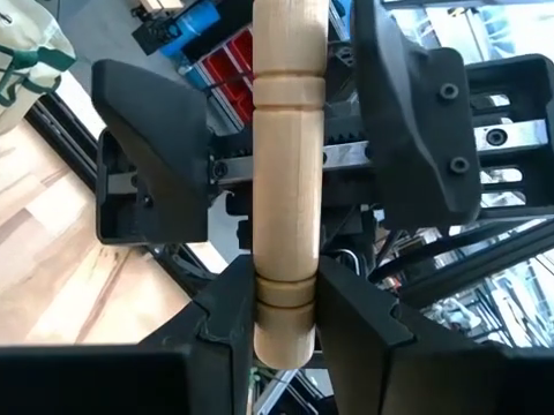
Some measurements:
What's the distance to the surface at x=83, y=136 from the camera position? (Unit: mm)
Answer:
The depth is 548mm.
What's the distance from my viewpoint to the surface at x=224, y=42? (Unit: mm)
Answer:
Depth: 3995mm.
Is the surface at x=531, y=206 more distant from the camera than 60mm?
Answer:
Yes.
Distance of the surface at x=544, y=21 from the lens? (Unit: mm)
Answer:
It's about 3672mm away.
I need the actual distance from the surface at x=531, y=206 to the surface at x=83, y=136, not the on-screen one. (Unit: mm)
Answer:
Roughly 572mm.
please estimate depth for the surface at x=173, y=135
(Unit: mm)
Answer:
Its depth is about 119mm.
